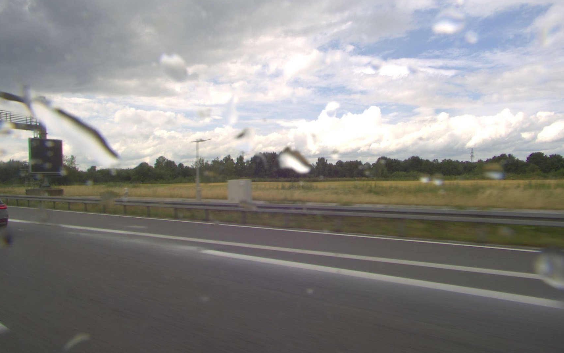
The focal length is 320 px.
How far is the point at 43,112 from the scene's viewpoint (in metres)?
29.9

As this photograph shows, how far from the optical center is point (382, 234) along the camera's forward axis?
10192 mm

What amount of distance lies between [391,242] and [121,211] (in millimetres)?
15613

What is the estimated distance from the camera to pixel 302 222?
12017 mm

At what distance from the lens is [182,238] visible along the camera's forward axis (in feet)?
29.4

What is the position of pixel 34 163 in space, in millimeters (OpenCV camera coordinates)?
(-22129, -1089, 28838)

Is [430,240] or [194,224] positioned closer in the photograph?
[430,240]

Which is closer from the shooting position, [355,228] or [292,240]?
[292,240]

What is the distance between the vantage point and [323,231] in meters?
10.9

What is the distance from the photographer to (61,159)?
30829 millimetres

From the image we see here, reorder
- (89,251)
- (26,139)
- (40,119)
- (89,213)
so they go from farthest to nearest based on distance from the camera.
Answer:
(40,119) > (26,139) > (89,213) > (89,251)

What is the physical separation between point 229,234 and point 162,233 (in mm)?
2138

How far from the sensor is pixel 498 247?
7578mm

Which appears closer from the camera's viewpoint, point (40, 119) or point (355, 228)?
point (355, 228)

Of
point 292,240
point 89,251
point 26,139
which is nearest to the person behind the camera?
point 89,251

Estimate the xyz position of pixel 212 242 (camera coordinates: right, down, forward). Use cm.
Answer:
(-182, 164, 841)

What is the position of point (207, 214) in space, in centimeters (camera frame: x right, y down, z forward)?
(-318, 155, 1371)

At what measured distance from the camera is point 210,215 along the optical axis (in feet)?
49.5

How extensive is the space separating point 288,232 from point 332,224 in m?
2.61

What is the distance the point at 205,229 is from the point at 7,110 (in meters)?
28.1

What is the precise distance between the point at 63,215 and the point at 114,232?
8.25 metres

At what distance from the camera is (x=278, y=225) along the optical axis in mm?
11691

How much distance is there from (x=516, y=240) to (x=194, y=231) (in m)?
9.04
